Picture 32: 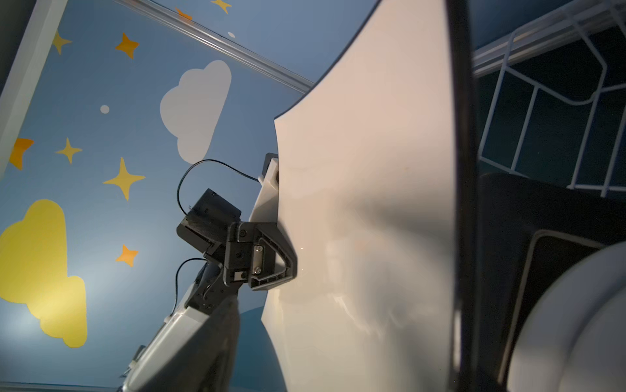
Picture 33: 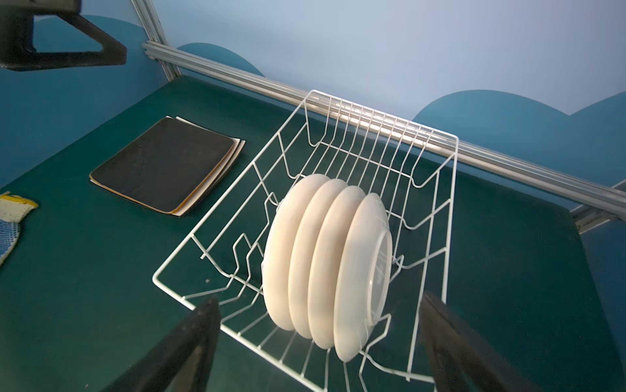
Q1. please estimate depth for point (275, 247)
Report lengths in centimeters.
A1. 23.1 centimetres

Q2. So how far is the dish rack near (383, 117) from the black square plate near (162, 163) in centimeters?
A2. 49.4 centimetres

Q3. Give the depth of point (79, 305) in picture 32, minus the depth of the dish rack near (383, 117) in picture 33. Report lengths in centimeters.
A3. 12.1 centimetres

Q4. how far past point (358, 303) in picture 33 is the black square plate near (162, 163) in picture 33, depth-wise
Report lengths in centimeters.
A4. 23.7 centimetres

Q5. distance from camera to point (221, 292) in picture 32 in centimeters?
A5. 31.0 centimetres

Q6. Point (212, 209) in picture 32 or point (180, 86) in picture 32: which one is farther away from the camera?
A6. Point (180, 86) in picture 32

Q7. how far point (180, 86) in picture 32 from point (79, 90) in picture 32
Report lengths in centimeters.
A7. 24.8 centimetres

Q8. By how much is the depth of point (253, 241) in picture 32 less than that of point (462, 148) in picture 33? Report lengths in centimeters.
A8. 23.6 centimetres

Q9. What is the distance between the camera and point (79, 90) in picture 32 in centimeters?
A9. 59.7 centimetres

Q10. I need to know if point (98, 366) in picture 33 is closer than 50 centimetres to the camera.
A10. Yes

